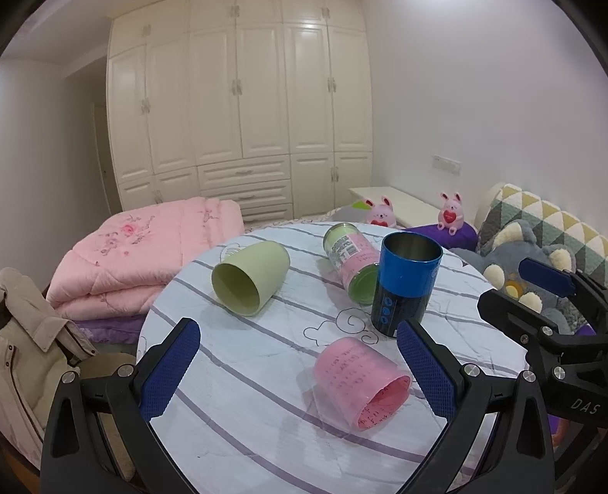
What is the Euclidean distance between point (139, 124) and the cup @ (361, 383)?
Approximately 2.26 m
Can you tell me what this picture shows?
A bedroom where a gripper faces a round table with a striped cloth holding several cups and a jar-like container, with a pink quilt, soft toys and cream wardrobes around it.
distance from camera to the cup @ (361, 383)?
Approximately 0.15 m
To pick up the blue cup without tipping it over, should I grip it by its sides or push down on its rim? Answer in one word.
Sides
What's the camera depth reading for the striped tablecloth @ (244, 383)?
Approximately 0.20 m
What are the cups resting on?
A round table with a striped cloth
